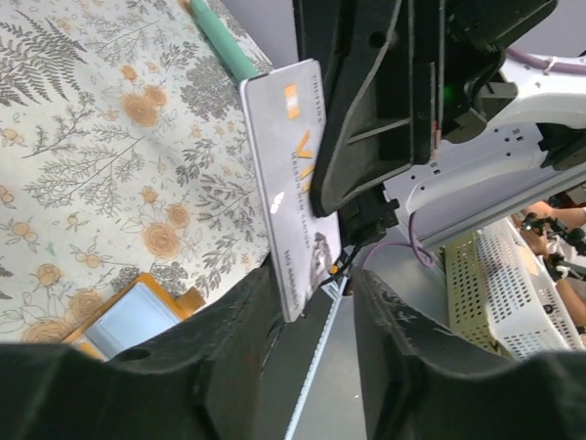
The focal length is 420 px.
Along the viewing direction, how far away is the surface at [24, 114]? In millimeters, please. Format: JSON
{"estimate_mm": 409}

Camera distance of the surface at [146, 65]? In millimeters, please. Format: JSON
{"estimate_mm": 560}

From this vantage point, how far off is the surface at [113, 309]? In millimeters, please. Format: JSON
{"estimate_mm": 369}

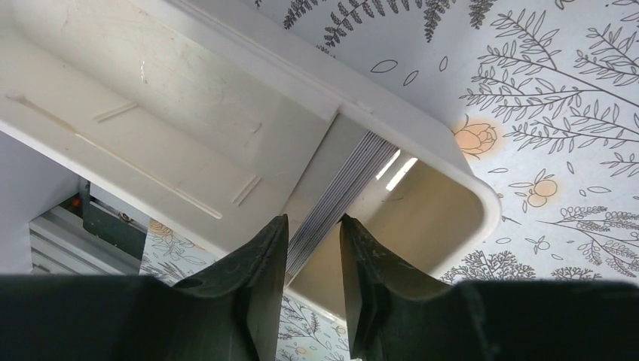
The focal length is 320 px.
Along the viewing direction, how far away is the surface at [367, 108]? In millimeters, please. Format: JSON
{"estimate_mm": 108}

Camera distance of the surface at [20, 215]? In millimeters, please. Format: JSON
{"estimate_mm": 287}

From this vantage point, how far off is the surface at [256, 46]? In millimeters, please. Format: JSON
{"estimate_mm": 108}

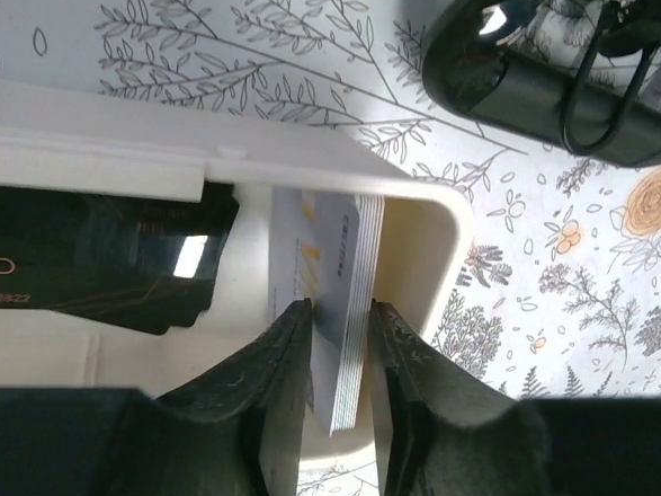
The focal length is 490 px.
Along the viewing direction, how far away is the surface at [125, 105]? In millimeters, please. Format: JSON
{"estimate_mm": 128}

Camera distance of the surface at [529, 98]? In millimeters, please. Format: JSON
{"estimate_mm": 152}

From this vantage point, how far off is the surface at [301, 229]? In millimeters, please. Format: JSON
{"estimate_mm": 149}

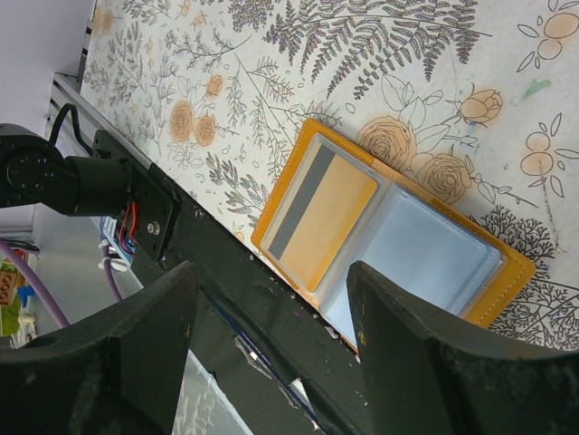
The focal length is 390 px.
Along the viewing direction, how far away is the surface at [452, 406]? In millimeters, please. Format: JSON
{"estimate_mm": 62}

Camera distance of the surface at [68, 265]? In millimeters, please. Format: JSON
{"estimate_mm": 567}

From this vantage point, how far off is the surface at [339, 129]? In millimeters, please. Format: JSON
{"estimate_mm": 254}

